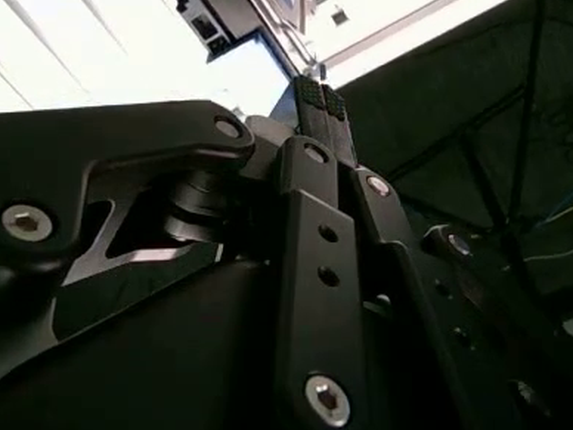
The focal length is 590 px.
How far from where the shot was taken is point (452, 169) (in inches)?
54.06

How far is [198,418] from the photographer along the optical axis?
0.218 ft

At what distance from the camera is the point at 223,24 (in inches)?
7.06

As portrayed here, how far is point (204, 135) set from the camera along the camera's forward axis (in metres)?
0.107

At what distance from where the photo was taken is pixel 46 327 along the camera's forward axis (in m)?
0.075

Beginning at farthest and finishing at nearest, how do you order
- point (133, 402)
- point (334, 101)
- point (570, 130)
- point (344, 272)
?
point (570, 130)
point (334, 101)
point (344, 272)
point (133, 402)

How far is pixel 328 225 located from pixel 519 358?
0.134 ft

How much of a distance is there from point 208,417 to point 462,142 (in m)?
1.334

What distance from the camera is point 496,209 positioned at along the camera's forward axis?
112.7 centimetres

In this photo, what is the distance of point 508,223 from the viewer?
3.523 feet

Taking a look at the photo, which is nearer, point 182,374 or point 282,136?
point 182,374

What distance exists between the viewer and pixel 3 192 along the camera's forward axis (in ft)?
0.240

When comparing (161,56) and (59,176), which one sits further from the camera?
(161,56)

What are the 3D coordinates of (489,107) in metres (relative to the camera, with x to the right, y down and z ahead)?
(0.446, -0.238, 1.278)

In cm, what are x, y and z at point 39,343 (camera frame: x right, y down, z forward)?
(-3.1, 1.6, 7.3)

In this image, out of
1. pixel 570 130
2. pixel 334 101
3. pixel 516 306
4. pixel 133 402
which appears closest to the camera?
pixel 133 402

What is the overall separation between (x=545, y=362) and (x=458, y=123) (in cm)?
127.3

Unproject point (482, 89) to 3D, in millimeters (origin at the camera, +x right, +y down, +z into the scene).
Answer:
(423, -272, 1252)

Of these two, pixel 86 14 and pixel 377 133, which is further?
pixel 377 133

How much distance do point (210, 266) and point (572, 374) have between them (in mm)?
62

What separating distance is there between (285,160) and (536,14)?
1.210 meters

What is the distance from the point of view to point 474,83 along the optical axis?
4.084 ft
